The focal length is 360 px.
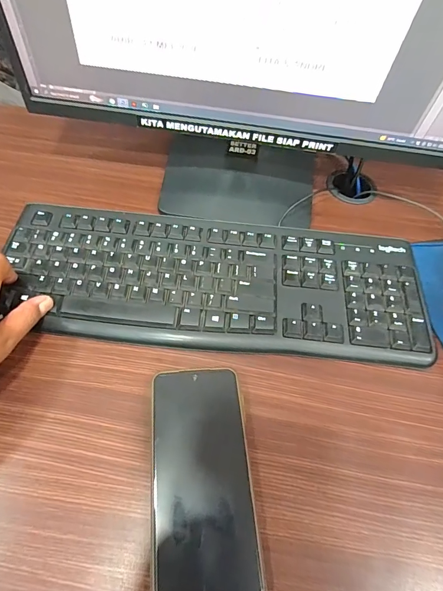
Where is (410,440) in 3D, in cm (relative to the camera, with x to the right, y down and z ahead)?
(16.1, 12.3, 31.6)

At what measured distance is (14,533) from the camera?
0.850 ft

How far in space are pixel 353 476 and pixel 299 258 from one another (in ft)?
0.677

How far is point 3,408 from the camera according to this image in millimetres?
303

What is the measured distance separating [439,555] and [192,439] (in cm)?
19.9

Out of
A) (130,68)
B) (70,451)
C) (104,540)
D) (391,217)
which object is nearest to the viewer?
(104,540)

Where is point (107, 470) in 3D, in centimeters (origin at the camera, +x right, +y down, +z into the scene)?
(-9.3, 14.1, 28.6)

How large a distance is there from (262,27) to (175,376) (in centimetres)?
31.7

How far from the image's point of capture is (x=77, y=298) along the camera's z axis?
341 millimetres

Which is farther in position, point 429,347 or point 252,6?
point 429,347

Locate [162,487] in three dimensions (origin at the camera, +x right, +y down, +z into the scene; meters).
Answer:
(-0.045, 0.145, 0.271)

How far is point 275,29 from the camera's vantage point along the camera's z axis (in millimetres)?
310

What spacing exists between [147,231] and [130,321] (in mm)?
109

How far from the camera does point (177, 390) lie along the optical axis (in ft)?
1.020

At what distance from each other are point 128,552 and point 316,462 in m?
0.160

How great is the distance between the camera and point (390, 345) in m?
0.347

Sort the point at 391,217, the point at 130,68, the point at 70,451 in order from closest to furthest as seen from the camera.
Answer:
the point at 70,451, the point at 130,68, the point at 391,217

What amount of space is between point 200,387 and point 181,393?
0.017 metres

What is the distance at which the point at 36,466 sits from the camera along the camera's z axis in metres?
0.283

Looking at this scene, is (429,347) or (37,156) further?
(37,156)

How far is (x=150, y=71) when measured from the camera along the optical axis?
34.7 cm

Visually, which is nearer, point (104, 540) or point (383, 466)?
point (104, 540)

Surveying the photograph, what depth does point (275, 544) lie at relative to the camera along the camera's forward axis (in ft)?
0.892
